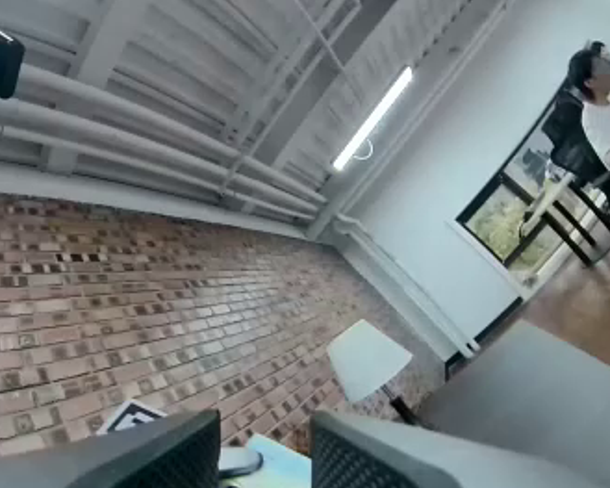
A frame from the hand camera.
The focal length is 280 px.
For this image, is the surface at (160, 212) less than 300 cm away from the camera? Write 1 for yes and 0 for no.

1

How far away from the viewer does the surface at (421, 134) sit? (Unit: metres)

3.488 m

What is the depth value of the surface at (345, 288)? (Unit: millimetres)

2869 mm

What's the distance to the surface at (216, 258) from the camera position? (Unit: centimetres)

159.4 cm

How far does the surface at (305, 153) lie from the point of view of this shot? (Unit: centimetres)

303.5 cm

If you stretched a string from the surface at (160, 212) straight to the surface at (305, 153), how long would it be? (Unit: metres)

1.874 m

